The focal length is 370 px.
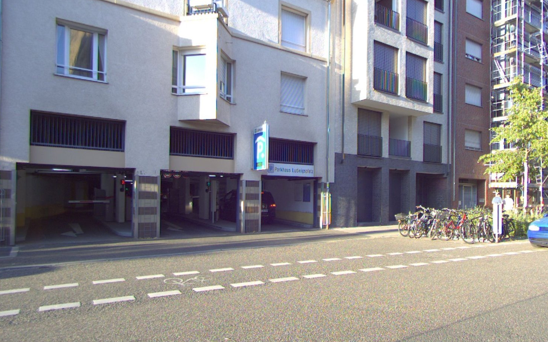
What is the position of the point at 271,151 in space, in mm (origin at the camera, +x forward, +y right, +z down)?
(16871, -84, -834)

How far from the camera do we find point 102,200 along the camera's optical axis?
16652 millimetres

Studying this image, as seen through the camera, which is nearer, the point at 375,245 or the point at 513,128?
the point at 375,245

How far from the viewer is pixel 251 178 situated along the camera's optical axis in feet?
47.9

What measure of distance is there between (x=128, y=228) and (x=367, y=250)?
7793mm

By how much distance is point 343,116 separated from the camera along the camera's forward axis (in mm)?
17385

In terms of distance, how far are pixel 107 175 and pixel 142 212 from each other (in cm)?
788

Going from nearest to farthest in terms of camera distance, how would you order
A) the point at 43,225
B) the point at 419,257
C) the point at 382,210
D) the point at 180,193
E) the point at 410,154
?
the point at 419,257, the point at 43,225, the point at 382,210, the point at 410,154, the point at 180,193

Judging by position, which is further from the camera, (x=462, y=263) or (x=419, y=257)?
(x=419, y=257)

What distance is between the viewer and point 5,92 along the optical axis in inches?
418

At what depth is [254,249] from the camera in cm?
1019

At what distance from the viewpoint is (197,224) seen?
15975mm

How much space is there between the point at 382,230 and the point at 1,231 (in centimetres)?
1327

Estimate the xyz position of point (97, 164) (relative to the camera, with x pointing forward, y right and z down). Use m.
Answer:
(11.89, -5.61, -0.20)

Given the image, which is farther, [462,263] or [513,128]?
[513,128]

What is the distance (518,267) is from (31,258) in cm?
1069

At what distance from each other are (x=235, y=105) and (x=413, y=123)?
10799 millimetres

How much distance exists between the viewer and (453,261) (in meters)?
8.26

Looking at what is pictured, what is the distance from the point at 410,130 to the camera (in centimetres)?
2002

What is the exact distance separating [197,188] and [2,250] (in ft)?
32.8

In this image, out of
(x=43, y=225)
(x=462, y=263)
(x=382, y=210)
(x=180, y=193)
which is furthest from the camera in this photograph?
(x=180, y=193)

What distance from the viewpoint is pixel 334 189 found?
1691 cm

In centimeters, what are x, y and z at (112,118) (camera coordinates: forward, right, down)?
(1243, -534, -167)
